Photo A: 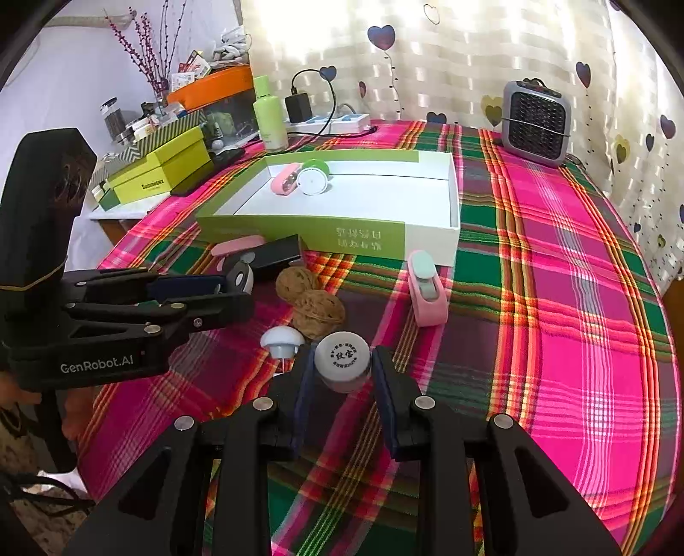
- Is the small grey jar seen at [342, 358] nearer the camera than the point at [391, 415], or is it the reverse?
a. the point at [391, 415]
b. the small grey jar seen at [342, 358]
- a. the point at [391, 415]
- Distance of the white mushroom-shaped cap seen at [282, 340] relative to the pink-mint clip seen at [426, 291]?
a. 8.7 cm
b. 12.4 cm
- a. 8.7 cm
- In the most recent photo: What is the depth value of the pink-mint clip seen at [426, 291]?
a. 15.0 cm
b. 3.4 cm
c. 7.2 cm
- a. 15.0 cm
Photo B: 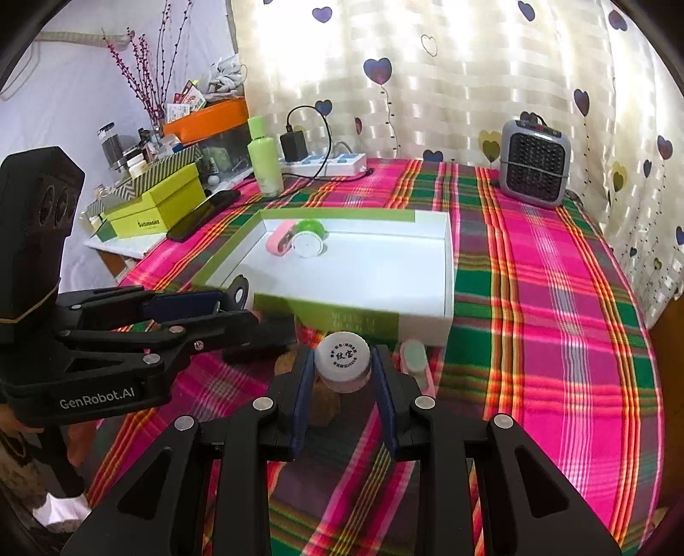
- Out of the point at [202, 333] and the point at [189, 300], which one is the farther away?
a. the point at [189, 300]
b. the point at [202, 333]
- a. the point at [189, 300]
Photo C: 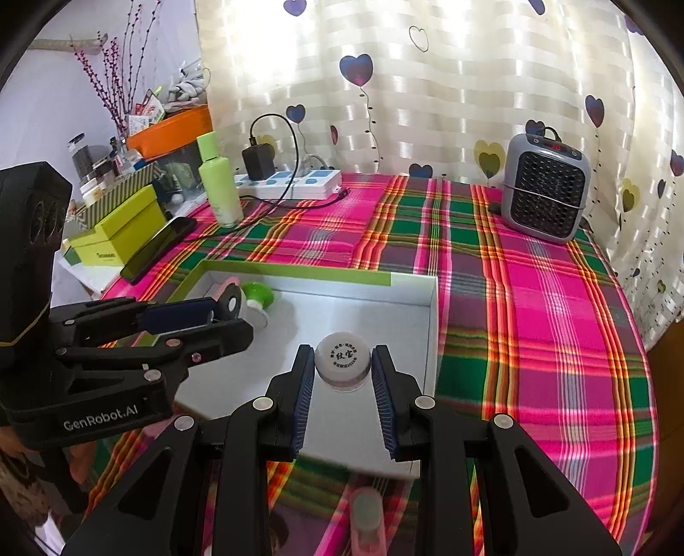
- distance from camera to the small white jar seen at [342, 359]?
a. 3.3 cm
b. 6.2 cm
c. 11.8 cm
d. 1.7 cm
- c. 11.8 cm
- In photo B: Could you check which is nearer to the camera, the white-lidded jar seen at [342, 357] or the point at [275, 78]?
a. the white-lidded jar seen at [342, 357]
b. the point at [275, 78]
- a. the white-lidded jar seen at [342, 357]
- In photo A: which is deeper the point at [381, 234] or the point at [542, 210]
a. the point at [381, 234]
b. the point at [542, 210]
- b. the point at [542, 210]
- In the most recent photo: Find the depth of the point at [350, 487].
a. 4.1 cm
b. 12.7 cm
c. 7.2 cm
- b. 12.7 cm
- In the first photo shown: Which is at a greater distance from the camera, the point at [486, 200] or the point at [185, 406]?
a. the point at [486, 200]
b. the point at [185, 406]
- a. the point at [486, 200]
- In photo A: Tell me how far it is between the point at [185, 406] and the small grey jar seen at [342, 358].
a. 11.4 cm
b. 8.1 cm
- a. 11.4 cm
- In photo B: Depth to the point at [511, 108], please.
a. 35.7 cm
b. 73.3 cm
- a. 35.7 cm
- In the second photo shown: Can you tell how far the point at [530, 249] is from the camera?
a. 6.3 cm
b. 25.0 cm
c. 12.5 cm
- b. 25.0 cm
